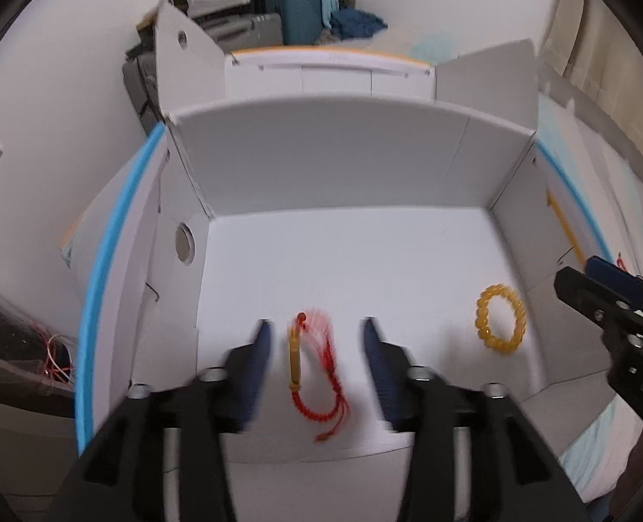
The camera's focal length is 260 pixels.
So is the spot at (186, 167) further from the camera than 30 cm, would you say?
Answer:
no
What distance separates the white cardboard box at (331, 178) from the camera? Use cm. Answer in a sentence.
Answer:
From the viewpoint of this photo, the white cardboard box at (331, 178) is 22.0 cm away.
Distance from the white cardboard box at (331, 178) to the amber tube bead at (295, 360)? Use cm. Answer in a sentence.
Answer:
Measured point to point, the amber tube bead at (295, 360) and the white cardboard box at (331, 178) are 15.4 cm apart.
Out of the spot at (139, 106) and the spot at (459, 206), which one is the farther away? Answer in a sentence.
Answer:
Between the spot at (139, 106) and the spot at (459, 206), the object deeper in the scene is the spot at (139, 106).
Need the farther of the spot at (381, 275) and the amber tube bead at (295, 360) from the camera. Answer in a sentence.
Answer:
Of the spot at (381, 275) and the amber tube bead at (295, 360), the camera is farther from the spot at (381, 275).
